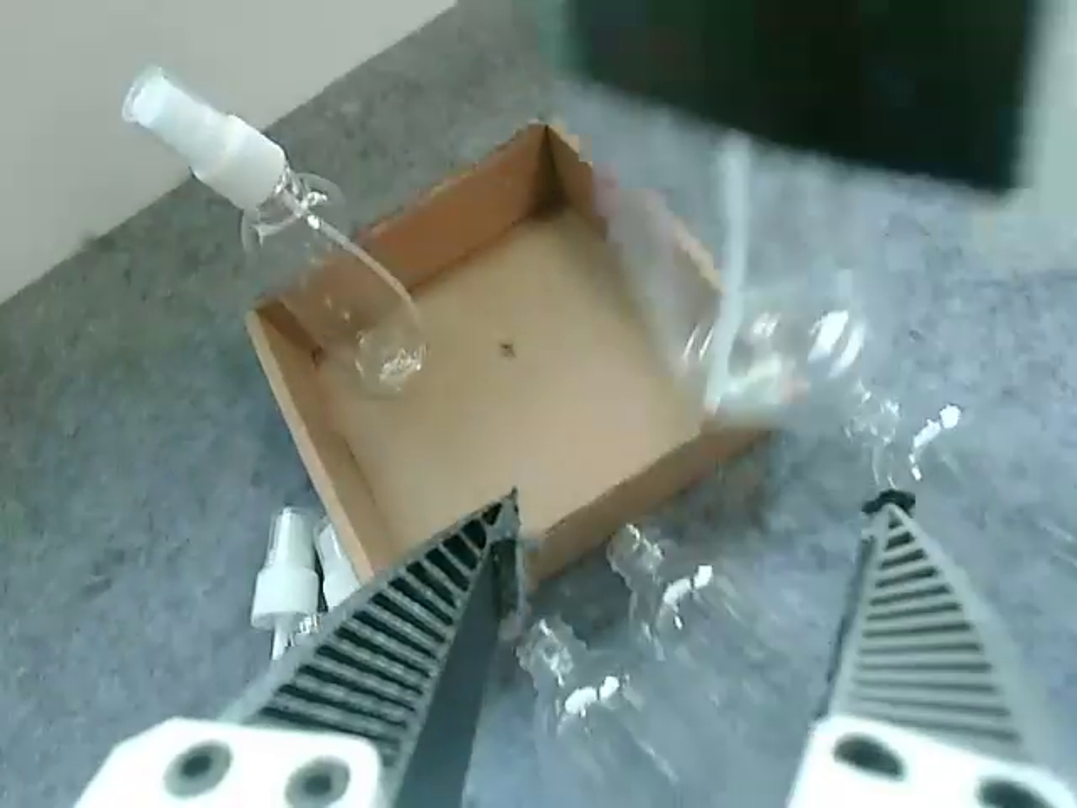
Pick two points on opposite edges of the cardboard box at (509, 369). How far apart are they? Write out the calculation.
True span ≈ 14.6 cm
Endpoints: (318, 490), (625, 296)
Span in pixels = √((625 − 318)² + (490 − 296)²) = 363 px
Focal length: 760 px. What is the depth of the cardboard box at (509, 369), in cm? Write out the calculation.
Distance = focal length × true span ÷ span in pixels = 760 × 14.6 ÷ 363 = 30.6 cm
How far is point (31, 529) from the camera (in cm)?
33.6
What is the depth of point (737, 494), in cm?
26.7
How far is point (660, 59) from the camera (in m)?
0.079
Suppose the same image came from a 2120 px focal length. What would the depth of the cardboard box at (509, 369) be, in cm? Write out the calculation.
Distance = focal length × true span ÷ span in pixels = 2120 × 14.6 ÷ 363 = 85.3 cm
